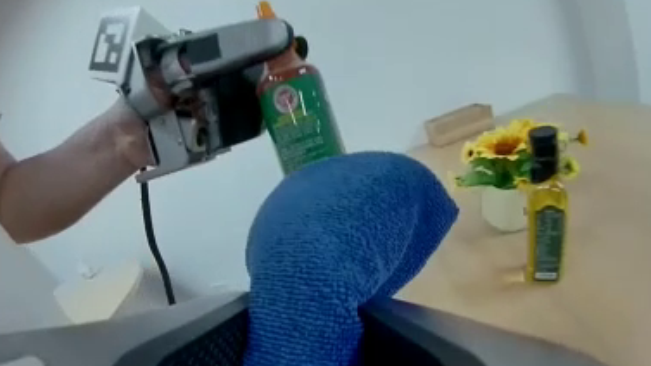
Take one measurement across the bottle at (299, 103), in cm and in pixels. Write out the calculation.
Real size ≈ 5.1 cm
Edge pixels: (263, 117), (326, 94)
Size in the image = √((326 − 263)² + (117 − 94)²) = 67 px
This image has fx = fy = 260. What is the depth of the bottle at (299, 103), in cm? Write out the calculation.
Depth = focal length × real size ÷ size in the image = 260 × 5.1 ÷ 67 = 19.8 cm
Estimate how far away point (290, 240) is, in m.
0.094
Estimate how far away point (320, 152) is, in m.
0.190
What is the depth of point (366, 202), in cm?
9.9
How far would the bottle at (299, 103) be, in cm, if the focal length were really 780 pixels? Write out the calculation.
Depth = focal length × real size ÷ size in the image = 780 × 5.1 ÷ 67 = 59.4 cm
